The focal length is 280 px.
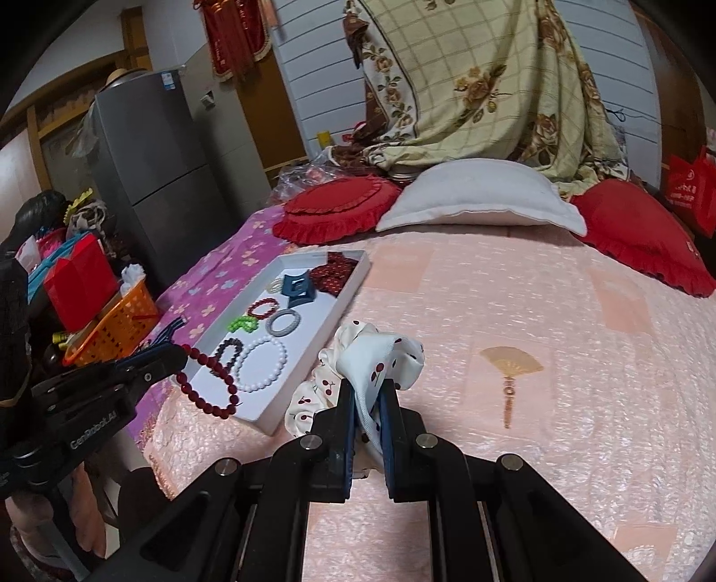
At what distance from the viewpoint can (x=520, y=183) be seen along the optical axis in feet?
1.385

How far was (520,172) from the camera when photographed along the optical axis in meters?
0.451

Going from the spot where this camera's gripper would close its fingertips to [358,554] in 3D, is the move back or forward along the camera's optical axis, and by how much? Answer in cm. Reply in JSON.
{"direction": "forward", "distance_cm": 3.8}

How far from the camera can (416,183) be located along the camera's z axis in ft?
1.843

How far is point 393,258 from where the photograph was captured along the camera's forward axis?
49.7cm

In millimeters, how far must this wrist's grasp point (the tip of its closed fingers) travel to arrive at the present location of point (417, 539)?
157

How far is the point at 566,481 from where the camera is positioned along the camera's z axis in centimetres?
16.1

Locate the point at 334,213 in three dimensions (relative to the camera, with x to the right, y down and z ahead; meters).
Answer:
(-0.057, -0.236, 0.592)

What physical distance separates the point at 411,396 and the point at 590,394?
205 millimetres

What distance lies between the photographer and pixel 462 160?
0.553 meters

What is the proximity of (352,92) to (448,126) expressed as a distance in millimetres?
525

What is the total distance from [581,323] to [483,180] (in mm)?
334

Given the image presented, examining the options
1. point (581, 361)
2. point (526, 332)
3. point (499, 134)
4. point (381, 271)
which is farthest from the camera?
point (499, 134)

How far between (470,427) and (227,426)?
0.281 m

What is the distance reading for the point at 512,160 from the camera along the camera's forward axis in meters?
0.768

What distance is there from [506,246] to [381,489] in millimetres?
447

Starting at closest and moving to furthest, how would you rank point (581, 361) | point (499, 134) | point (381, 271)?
point (581, 361) < point (381, 271) < point (499, 134)

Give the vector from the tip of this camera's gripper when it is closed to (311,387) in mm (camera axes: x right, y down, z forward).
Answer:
(-28, 1, 16)

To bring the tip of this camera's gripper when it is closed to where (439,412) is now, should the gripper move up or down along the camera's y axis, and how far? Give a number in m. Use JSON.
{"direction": "down", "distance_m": 0.059}

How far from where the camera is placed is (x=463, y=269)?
1.391 feet

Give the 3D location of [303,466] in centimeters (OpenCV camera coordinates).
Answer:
(-1.6, 4.1, 6.8)

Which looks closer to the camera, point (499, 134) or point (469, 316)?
point (469, 316)

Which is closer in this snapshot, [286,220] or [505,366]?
[505,366]

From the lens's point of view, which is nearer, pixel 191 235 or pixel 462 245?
pixel 462 245

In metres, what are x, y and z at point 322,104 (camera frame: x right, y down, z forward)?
(-0.185, -1.053, 1.059)

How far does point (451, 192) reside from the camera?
19.18 inches

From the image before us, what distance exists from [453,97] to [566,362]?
0.977 m
